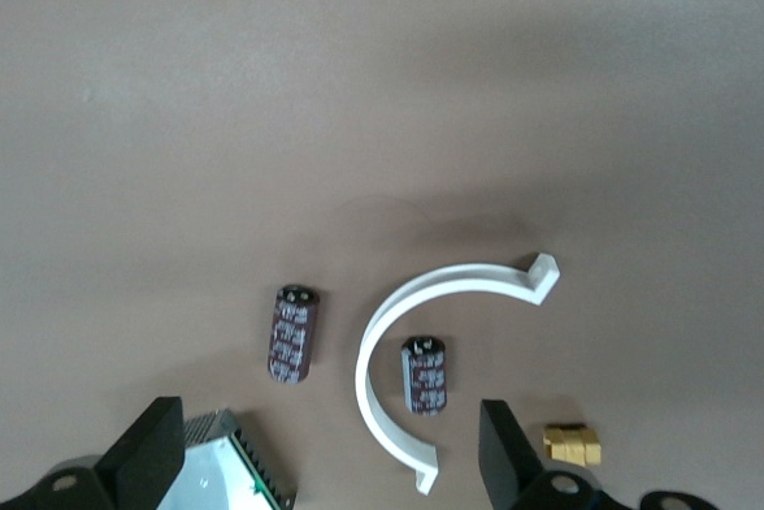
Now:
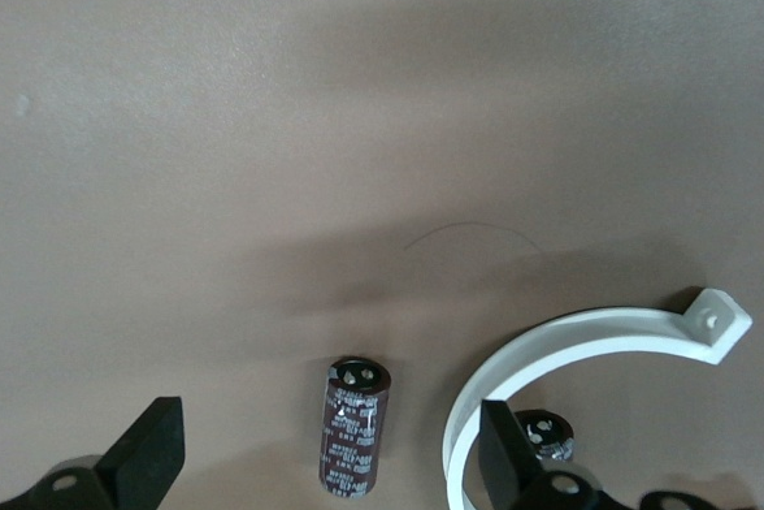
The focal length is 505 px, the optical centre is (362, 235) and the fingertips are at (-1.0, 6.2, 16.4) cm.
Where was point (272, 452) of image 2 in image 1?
[237, 352]
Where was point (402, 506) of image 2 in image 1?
[328, 400]
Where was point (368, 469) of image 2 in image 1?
[300, 362]
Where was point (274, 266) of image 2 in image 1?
[245, 219]
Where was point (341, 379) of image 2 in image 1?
[285, 296]
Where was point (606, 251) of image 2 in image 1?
[472, 223]
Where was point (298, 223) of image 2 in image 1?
[263, 189]
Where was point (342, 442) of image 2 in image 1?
[282, 341]
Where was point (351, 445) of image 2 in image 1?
[288, 343]
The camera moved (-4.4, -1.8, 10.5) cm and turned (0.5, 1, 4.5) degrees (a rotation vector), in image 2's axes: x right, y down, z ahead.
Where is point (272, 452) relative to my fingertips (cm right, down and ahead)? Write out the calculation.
Same point in image 1: (237, 352)
Lens distortion: small
Without the rotation = (237, 352) rotated by (-0.5, -1, -4.5) degrees = (237, 367)
Shift in y = 367 - 452 = -85 px
Pixels from centre = 367 - 235 = 132 px
Depth = (focal length × move down - pixels from centre × move ahead) / shift = (505 × (-1.8) - 132 × 10.5) / (-85) = (-909 - 1386) / (-85) = -2295 / (-85) = 27.0 cm
Right of the camera = (x - centre x) × depth / focal length = (272 - 362) × 27.0 / 505 = -4.8 cm
Down from the camera = (y - centre y) × depth / focal length = (452 - 235) × 27.0 / 505 = 11.6 cm
From the fingertips = (right, down, depth) - fingertips = (-4.8, 11.6, 27.0) - (-1.0, 6.2, 16.4) = (-3.8, 5.4, 10.6) cm
Between the fingers? no
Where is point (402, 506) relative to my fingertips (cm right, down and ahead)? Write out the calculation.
Same point in image 1: (328, 400)
Lens distortion: small
Without the rotation = (328, 400) rotated by (-0.5, -1, -4.5) degrees = (332, 408)
Shift in y = 408 - 506 = -98 px
Pixels from centre = 408 - 235 = 173 px
Depth = (focal length × move down - pixels from centre × move ahead) / shift = (505 × (-1.8) - 173 × 10.5) / (-98) = (-909 - 1816.5) / (-98) = -2725.5 / (-98) = 27.8 cm
Right of the camera = (x - centre x) × depth / focal length = (402 - 362) × 27.8 / 505 = 2.2 cm
Down from the camera = (y - centre y) × depth / focal length = (506 - 235) × 27.8 / 505 = 14.9 cm
From the fingertips = (right, down, depth) - fingertips = (2.2, 14.9, 27.8) - (-1.0, 6.2, 16.4) = (3.2, 8.7, 11.4) cm
Between the fingers? no
